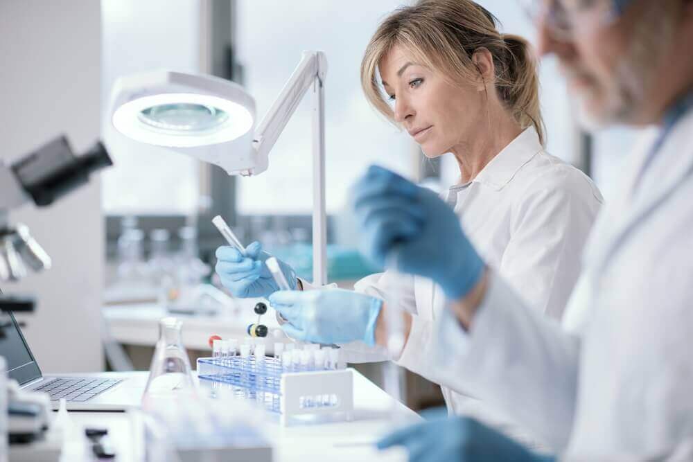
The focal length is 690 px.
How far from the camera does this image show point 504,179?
5.61 ft

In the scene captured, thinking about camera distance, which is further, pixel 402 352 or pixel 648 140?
pixel 402 352

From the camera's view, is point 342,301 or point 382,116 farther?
point 382,116

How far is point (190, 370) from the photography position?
1360mm

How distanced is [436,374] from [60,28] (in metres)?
1.66

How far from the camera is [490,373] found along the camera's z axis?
0.96 metres

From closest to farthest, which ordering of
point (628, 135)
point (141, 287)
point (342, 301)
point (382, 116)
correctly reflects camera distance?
point (342, 301) < point (382, 116) < point (141, 287) < point (628, 135)

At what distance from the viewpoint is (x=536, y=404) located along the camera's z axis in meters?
0.96

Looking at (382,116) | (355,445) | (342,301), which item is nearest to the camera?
(355,445)

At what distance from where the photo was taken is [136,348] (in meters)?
2.96

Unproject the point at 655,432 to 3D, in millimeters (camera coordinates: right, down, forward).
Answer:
(344, 225, 771)

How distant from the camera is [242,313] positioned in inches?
116

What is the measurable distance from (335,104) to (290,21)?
0.59 m

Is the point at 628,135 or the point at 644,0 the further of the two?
the point at 628,135

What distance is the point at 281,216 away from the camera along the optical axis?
4324 millimetres

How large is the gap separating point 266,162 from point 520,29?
12.5 ft

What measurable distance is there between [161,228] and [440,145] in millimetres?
2371

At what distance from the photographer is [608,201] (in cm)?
102

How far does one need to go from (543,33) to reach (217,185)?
3.23 m

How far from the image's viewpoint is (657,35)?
32.5 inches

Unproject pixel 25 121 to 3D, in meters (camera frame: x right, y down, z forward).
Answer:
(-0.99, -0.34, 2.14)

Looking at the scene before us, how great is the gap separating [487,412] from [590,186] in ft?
1.97

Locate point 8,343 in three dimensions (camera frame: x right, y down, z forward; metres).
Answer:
(-0.76, 0.26, 1.57)
